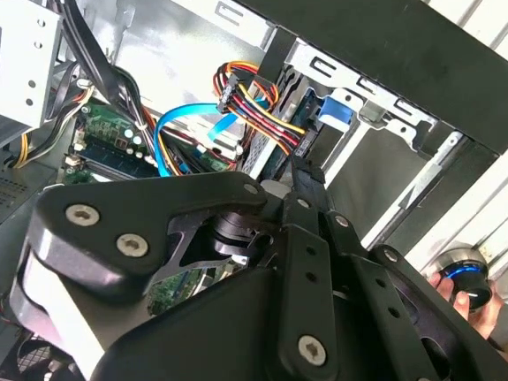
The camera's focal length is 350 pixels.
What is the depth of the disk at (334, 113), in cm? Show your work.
Actual size ~ 1.8 cm
Edge pixels: (321, 107), (351, 121)
Size in pixels = sqrt((351 - 321)**2 + (121 - 107)**2) = 33 px
Distance = focal length * actual size / size in pixels = 350 * 1.8 / 33 = 19.1 cm
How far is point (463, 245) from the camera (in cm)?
44.3
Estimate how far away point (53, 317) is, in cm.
6.8
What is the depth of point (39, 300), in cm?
7.0
